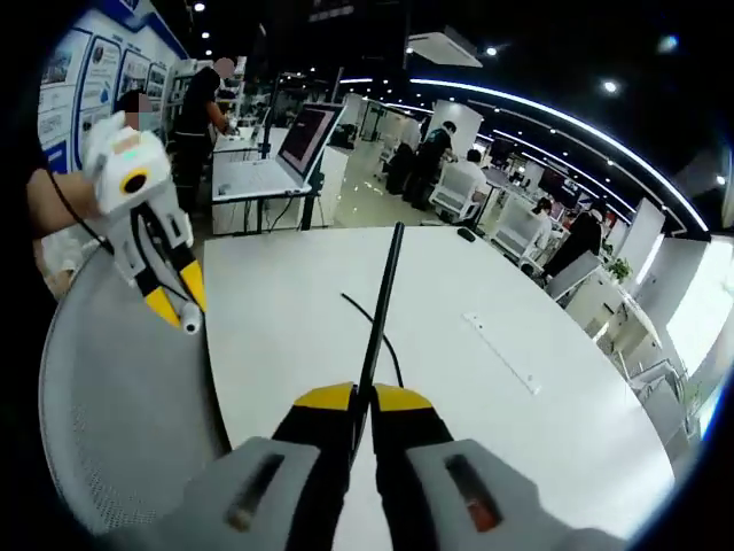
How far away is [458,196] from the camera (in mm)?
2476

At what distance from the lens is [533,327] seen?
63.6 cm

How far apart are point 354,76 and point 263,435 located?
6.628m

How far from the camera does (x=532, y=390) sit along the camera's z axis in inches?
16.90

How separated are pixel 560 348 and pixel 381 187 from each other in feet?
12.671

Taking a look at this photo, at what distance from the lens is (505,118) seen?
13.201 feet

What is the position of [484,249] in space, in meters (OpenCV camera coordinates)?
(0.546, -0.133, 1.035)

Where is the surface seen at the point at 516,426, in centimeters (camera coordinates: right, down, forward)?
(29.8, 29.6, 34.8)

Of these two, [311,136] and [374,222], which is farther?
[374,222]

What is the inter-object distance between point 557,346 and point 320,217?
2134mm

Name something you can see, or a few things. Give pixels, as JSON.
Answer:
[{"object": "cable", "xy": [382, 300]}]

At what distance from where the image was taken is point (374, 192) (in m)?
3.651

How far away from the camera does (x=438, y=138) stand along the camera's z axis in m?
2.886

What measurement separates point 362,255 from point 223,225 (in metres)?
1.595

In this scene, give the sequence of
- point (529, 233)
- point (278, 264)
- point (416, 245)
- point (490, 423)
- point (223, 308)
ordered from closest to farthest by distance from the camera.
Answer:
point (490, 423), point (223, 308), point (278, 264), point (416, 245), point (529, 233)

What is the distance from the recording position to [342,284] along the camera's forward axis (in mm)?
572

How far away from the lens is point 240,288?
1.532ft

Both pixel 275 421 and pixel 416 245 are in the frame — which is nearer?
pixel 275 421
